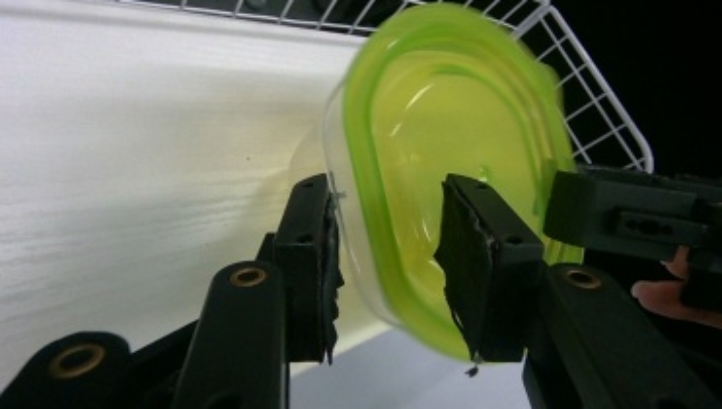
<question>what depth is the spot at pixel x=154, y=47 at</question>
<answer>The camera is 15.9 cm from the spot at pixel x=154, y=47.</answer>
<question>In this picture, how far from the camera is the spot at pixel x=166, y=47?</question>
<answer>The spot at pixel x=166, y=47 sits about 16.1 cm away.</answer>
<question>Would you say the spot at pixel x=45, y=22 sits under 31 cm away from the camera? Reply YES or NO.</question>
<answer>YES</answer>
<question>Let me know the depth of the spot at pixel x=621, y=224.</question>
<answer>Maybe 11.9 cm.</answer>
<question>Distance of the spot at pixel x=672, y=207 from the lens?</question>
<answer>Roughly 14.2 cm from the viewpoint.</answer>
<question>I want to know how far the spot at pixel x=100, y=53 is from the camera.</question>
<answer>That's 14.9 cm.</answer>
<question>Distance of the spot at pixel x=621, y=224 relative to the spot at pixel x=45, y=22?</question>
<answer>I'd say 19.4 cm.</answer>
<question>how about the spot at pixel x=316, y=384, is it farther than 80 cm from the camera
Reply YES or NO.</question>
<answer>NO</answer>
